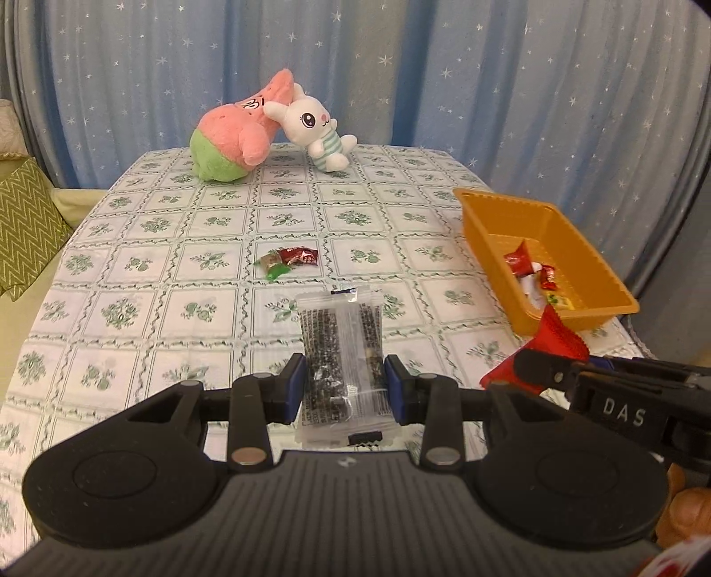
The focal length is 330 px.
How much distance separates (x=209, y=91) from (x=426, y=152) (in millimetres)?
632

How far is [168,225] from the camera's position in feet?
1.429

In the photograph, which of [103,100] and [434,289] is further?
[103,100]

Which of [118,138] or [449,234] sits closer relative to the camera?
[449,234]

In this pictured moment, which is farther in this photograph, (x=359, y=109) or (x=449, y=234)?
(x=359, y=109)

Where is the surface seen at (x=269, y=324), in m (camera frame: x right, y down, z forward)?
(-0.078, 0.044, 0.331)

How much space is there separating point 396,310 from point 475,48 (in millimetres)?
738

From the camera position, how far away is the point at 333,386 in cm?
14.0

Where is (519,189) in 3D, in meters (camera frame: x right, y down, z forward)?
(0.538, -0.285, 0.908)

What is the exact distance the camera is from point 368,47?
0.641m

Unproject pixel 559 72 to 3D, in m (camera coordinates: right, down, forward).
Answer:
(0.588, -0.577, 0.641)

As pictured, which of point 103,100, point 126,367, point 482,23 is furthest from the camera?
point 103,100

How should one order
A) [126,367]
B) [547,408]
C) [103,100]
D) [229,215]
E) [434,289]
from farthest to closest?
[103,100]
[229,215]
[434,289]
[126,367]
[547,408]

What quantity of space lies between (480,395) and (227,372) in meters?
0.247

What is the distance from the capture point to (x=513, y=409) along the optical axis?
75mm

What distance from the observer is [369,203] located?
0.530 m

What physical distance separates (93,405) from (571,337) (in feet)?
1.252

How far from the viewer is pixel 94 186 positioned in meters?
0.989

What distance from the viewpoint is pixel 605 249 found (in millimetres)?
1002

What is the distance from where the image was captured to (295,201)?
514 millimetres

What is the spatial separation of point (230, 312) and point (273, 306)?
0.156 feet

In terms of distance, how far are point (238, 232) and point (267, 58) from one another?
0.575 metres

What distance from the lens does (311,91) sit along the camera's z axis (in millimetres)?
783
